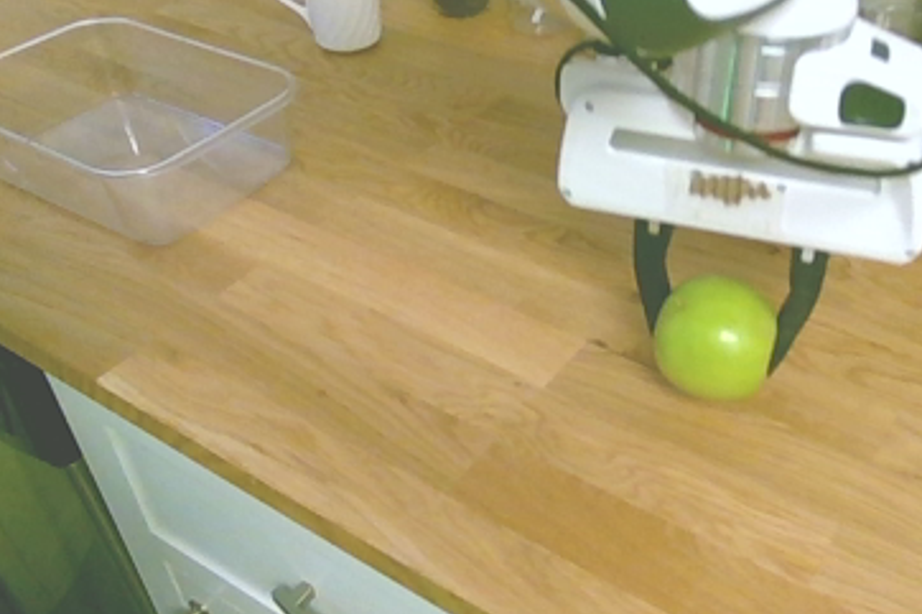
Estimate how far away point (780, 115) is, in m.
0.473
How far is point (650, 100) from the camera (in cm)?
51.2
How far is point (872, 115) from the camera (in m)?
0.469
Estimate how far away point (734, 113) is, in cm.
47.6
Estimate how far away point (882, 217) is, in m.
0.513
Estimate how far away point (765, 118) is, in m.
0.475
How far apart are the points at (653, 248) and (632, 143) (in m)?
0.069
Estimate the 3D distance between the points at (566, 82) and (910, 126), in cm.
17.9
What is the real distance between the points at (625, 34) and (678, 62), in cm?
10.6
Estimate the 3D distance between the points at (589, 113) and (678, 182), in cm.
6.0
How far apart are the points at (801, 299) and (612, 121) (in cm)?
14.8
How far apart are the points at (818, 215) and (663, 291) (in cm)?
10.7
